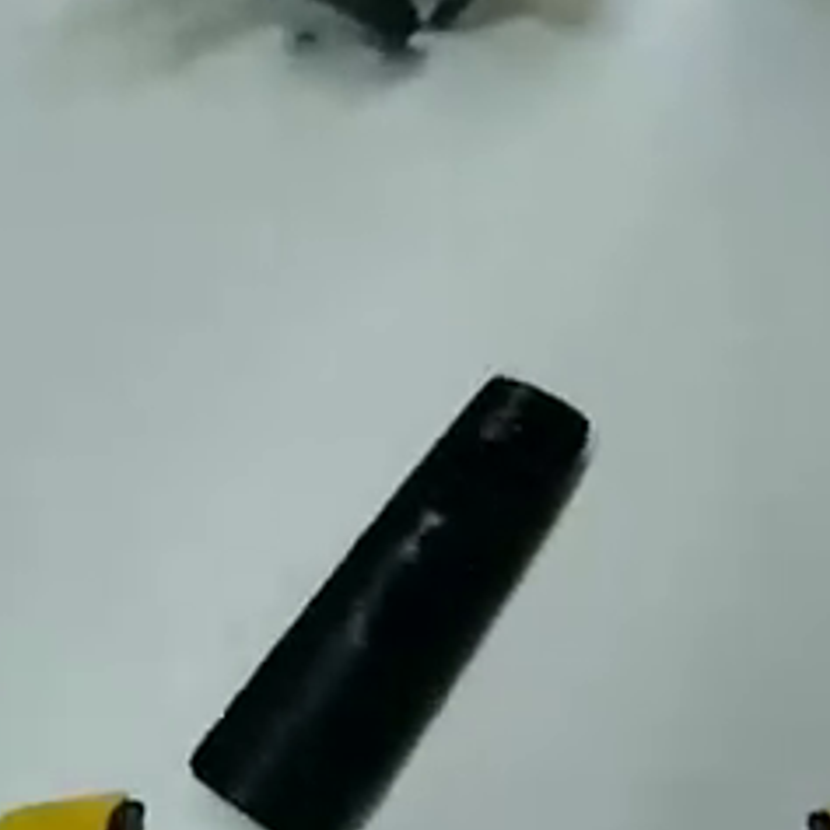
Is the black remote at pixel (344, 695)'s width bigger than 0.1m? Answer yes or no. No.
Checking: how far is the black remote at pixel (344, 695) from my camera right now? About 0.168m.
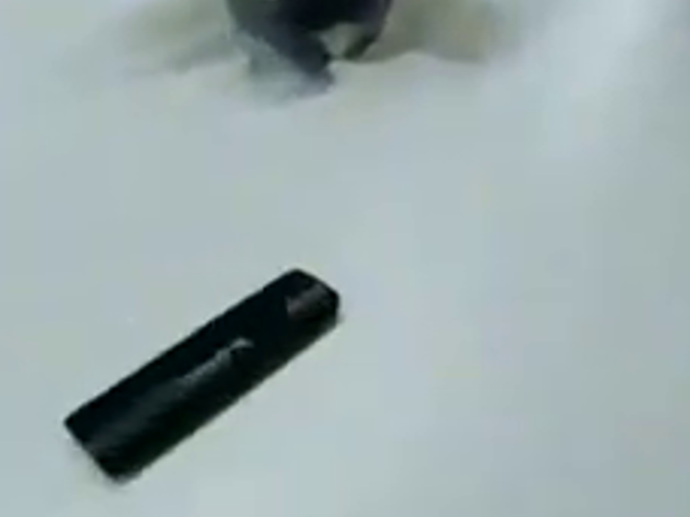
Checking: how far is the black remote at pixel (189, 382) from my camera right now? About 0.284m.
